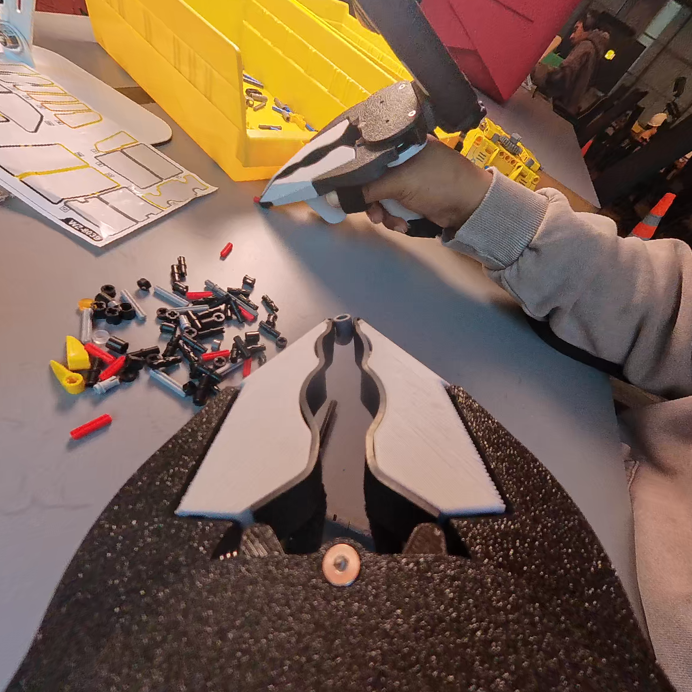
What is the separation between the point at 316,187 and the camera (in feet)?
0.91

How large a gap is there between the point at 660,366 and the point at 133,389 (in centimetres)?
45.8

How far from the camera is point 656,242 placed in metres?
0.32

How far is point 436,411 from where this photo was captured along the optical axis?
87 millimetres

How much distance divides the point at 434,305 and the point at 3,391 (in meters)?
0.31

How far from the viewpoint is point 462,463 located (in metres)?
0.07

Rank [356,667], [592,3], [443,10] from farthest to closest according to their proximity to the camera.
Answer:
[592,3]
[443,10]
[356,667]

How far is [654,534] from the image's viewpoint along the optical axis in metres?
0.22

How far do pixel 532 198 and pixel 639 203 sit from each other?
529.2 cm

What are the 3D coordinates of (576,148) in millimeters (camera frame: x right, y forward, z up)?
(665, 950, 564)

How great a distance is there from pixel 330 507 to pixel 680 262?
394 millimetres

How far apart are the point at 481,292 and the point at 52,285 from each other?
377mm

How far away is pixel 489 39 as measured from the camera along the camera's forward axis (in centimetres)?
79.8

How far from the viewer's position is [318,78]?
1.424 ft

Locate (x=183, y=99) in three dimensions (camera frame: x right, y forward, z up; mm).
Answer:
(-152, 318, 230)

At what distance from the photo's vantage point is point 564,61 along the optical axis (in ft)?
9.80

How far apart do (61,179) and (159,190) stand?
62mm

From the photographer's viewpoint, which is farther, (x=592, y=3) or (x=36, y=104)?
(x=592, y=3)

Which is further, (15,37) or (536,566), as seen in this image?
(15,37)

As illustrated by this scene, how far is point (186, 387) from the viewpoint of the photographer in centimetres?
17.9

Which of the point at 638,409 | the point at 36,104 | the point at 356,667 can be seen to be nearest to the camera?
the point at 356,667

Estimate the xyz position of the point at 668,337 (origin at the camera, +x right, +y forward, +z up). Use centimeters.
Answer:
(31.7, 31.4, 0.7)
